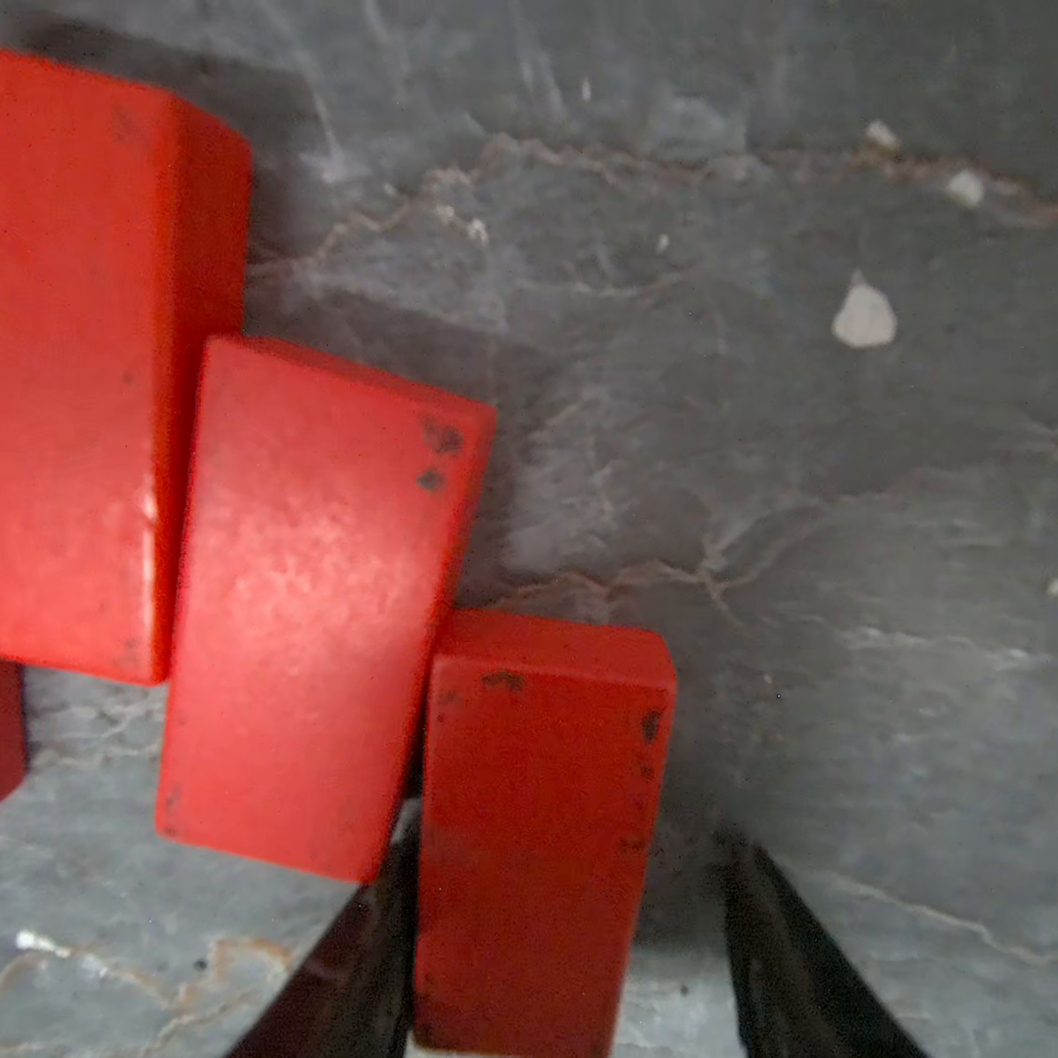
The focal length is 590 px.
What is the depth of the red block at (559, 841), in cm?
7.4
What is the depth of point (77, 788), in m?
0.09
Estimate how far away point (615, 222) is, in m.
0.07
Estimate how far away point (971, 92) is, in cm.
6.8
